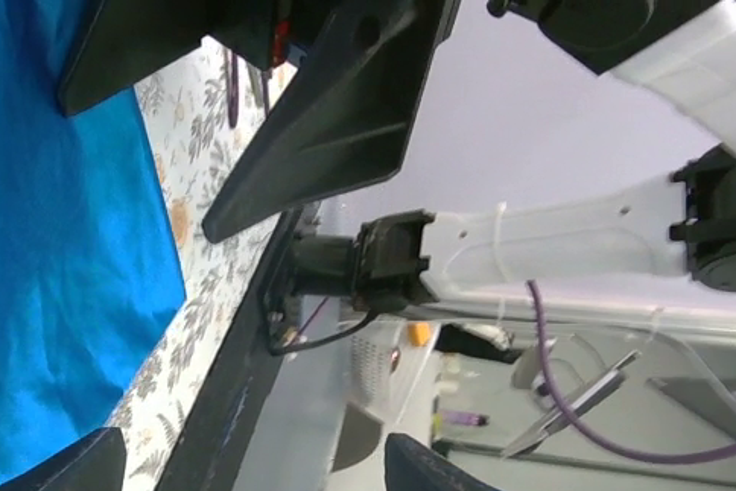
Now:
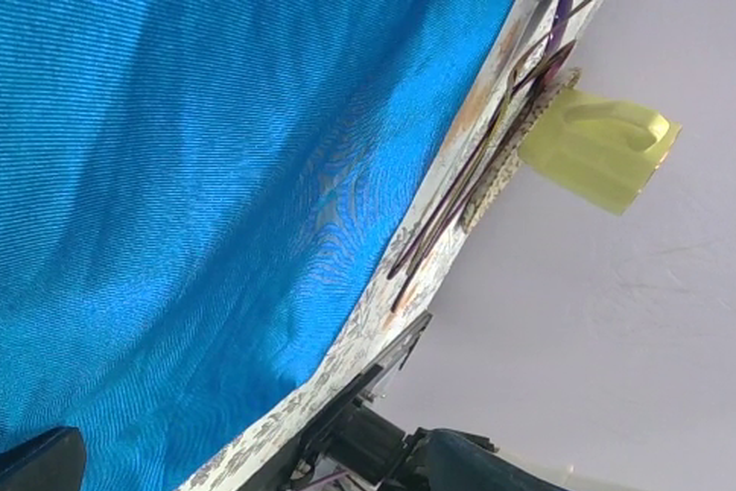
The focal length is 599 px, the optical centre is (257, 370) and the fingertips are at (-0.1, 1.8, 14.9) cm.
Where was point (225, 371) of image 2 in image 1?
[84, 338]
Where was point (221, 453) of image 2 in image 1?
[152, 361]
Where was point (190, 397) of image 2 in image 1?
[63, 374]
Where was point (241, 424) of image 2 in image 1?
[144, 349]
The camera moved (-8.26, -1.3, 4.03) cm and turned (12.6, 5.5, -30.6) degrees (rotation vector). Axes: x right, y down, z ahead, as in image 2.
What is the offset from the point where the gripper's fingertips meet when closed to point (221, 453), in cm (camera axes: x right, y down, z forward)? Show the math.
In image 1: (152, 361)
Lens distortion: small
Without the rotation = (152, 361) rotated by (-12.6, -5.5, 30.6) degrees = (78, 419)
Shift in x = 78 − 221 = -143 px
Pixels from centre = 78 − 257 = -179 px
Depth = (focal length × move right − pixels from centre × move ahead) ÷ shift = (599 × (-8.26) − (-179) × 4.03) ÷ (-143) = (-4947.74 − (-721.37)) ÷ (-143) = -4226.37 ÷ (-143) = 29.6 cm
Right of the camera = (x − centre x) × depth ÷ focal length = (221 − 257) × 29.6 ÷ 599 = -1.8 cm
Down from the camera = (y − centre y) × depth ÷ focal length = (453 − 370) × 29.6 ÷ 599 = 4.1 cm
Offset = (right, down, depth) − fingertips = (-1.8, 4.1, 29.6) − (-0.1, 1.8, 14.9) = (-1.7, 2.3, 14.7) cm
Between the fingers? no
